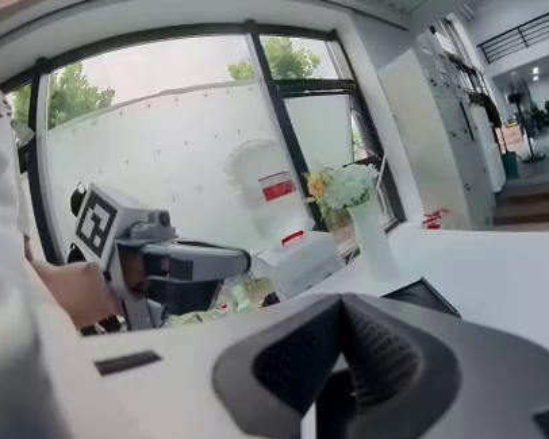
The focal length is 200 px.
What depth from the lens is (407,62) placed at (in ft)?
3.532

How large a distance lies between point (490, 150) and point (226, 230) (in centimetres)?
274.9

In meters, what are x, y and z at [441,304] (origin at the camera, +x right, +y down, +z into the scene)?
(0.261, 0.155, 0.254)

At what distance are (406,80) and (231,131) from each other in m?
1.444

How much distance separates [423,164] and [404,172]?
0.736ft

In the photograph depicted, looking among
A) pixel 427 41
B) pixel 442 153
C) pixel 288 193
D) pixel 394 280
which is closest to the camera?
pixel 394 280

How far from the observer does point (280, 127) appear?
1433 mm

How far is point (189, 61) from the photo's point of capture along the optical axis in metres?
1.323

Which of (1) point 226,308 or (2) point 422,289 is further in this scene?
(1) point 226,308

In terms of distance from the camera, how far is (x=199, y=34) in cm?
128.5

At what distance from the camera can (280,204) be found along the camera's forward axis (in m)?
0.884

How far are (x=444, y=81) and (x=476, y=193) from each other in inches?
42.29

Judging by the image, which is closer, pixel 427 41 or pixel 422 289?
pixel 422 289

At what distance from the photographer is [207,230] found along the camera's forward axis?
4.508 feet

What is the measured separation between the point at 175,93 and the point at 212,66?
0.370m

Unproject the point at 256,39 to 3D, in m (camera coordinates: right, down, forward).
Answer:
(-0.254, -1.450, 1.354)

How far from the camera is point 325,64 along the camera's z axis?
66.11 inches

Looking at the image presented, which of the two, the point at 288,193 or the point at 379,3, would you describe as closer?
the point at 288,193

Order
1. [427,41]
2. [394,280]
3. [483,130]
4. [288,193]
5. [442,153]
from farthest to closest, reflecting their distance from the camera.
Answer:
[427,41] > [483,130] > [442,153] > [288,193] > [394,280]

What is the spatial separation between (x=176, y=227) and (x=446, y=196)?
2023mm

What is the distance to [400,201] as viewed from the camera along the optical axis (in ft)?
5.766

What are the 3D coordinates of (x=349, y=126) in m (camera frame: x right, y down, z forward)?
(0.693, -0.909, 1.743)

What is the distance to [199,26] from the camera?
127.1cm
